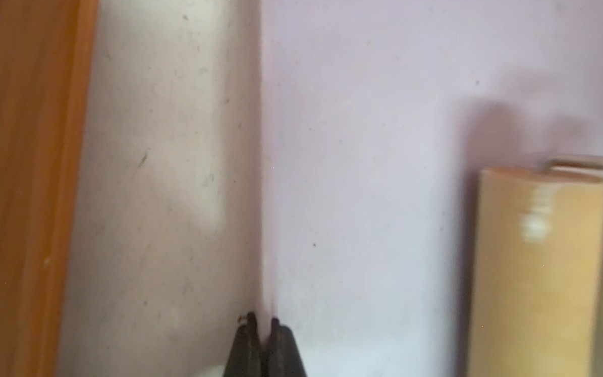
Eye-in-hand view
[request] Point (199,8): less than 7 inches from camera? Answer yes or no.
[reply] Yes.
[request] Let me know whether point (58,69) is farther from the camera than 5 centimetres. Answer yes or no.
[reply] Yes.
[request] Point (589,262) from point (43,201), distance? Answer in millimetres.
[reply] 152
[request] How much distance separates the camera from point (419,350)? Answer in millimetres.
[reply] 129
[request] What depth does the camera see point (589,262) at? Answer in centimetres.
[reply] 11.6
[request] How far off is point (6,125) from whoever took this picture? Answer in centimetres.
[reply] 6.4
